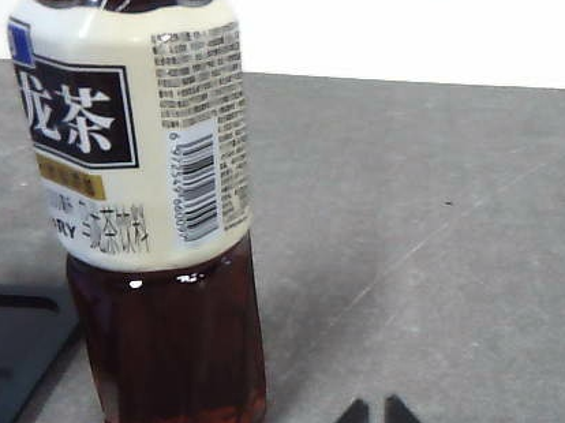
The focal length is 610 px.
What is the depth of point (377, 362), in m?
0.304
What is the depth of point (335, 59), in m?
0.669
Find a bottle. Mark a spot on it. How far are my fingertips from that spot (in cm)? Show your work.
Where the fingertips would meet: pixel (378, 418), depth: about 12.3 cm
Bottle: pixel (124, 40), depth: about 15.2 cm
Ahead = object depth - fingertip depth = 15.2 - 12.3 = 2.9 cm
Right of the fingertips: about -6.2 cm
Down from the fingertips: about -8.6 cm
Distance = sqrt(ahead^2 + right^2 + down^2) = sqrt(2.9^2 + (-6.2)^2 + (-8.6)^2) = 11.0 cm
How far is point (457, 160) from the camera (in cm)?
51.3
